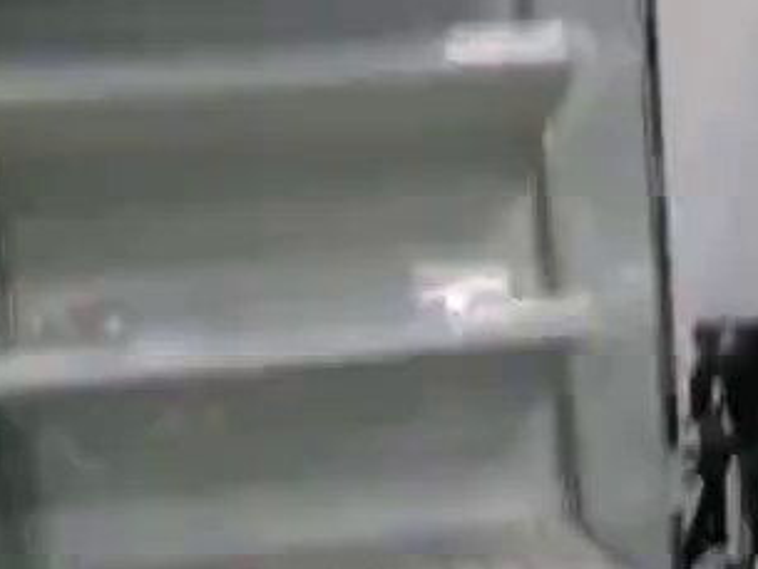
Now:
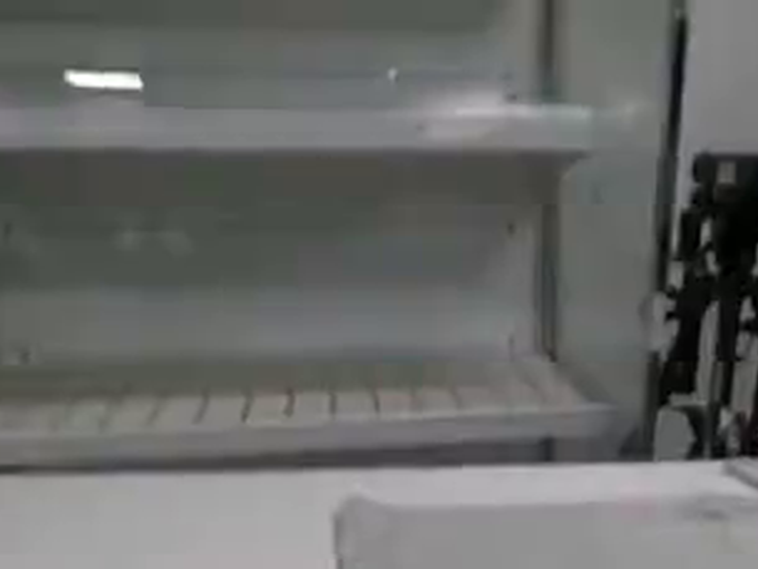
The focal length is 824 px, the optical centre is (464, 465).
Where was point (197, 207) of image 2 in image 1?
[232, 416]
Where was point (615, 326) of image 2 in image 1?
[636, 494]
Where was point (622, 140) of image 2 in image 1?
[620, 320]
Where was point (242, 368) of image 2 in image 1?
[279, 564]
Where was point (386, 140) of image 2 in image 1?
[401, 344]
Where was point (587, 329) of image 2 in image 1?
[611, 497]
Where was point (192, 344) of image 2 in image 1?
[231, 543]
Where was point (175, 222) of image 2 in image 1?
[211, 431]
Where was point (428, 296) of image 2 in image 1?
[455, 478]
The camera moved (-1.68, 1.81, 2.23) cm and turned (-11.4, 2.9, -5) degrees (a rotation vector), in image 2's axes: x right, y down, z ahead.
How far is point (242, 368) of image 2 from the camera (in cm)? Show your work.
Same point in image 1: (279, 564)
Lens distortion: small
Without the rotation = (279, 564) rotated by (11.4, -2.9, 5) degrees = (234, 381)
Shift in y = 381 − 368 = 13 px
Pixels from centre = 381 − 465 = -84 px
Depth = (focal length × move down − pixels from centre × move ahead) / shift = (824 × 1.81 − (-84) × 2.23) / 13 = (1491.44 − (-187.32)) / 13 = 1678.76 / 13 = 129.1 cm
